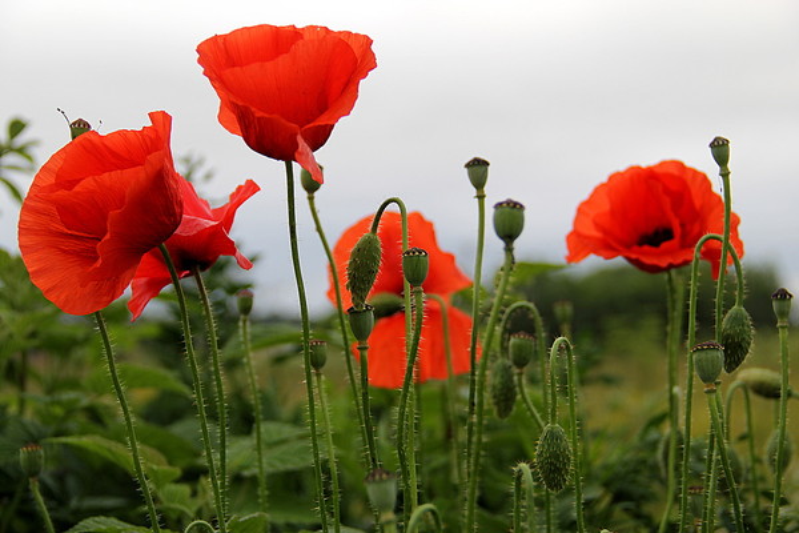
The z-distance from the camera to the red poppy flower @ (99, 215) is 478 mm.
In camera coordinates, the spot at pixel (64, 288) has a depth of 489 mm.
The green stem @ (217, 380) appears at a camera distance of 484 mm.
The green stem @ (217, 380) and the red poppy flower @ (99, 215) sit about 65 mm from each other.
